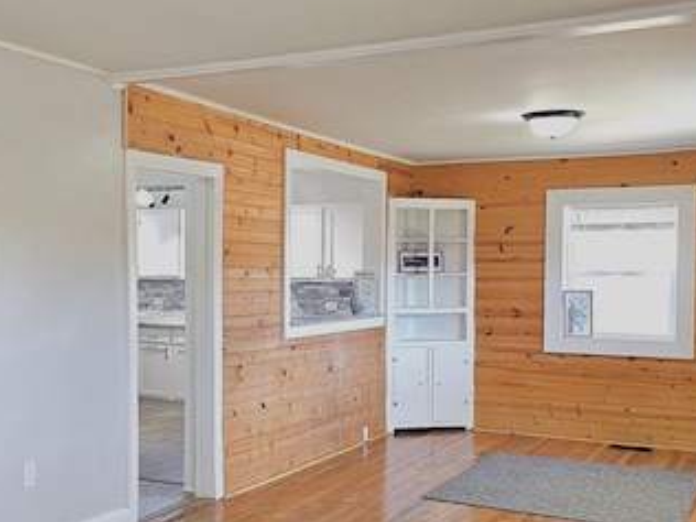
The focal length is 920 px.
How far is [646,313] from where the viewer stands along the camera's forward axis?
779cm

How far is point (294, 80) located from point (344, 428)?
3.26 meters

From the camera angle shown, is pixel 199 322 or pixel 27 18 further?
pixel 199 322

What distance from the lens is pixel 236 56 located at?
405cm

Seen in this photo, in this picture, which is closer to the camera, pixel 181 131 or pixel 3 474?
pixel 3 474

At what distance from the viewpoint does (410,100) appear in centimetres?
523

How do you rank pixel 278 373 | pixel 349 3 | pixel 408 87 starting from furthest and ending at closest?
pixel 278 373 → pixel 408 87 → pixel 349 3

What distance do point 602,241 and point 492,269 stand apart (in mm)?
916

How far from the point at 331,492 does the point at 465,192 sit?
3.41m

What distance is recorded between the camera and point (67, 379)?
4.19 metres

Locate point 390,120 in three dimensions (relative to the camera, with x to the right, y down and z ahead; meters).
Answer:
(0.26, -0.89, 5.91)

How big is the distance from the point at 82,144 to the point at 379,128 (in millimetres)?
2505

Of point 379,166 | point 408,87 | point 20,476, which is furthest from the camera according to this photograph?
point 379,166

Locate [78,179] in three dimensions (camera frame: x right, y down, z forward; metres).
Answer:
(-1.28, -0.39, 4.25)

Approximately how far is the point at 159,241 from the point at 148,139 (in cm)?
507

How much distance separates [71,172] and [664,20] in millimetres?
2565

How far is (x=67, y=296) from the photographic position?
419 cm

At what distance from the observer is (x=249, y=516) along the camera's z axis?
16.7 ft

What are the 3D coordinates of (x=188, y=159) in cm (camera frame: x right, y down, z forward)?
(-90, -57, 509)

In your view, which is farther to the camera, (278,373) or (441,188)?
(441,188)

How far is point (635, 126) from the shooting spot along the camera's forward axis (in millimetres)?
6369

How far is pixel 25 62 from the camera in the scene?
12.9 feet

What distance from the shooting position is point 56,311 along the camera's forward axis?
13.5 feet
